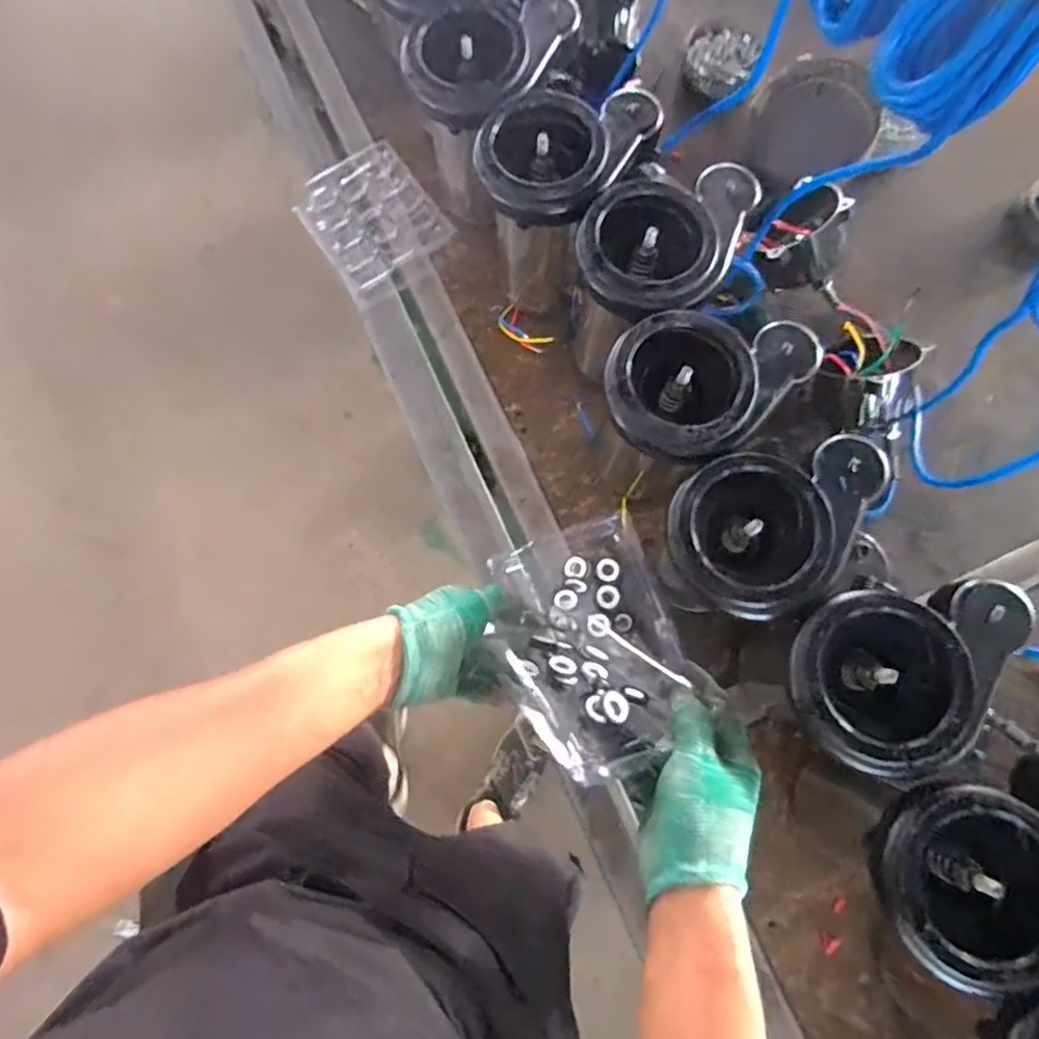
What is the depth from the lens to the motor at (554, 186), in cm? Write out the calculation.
Edge pixels: (649, 92), (515, 311)
Actual size across the line of sight ≈ 25.7 cm
Apparent size = sqrt((649 - 515)^2 + (311 - 92)^2) = 257 px
Focal length ≈ 600 px
Distance from the camera = focal length * actual size / apparent size = 600 * 25.7 / 257 = 60.0 cm
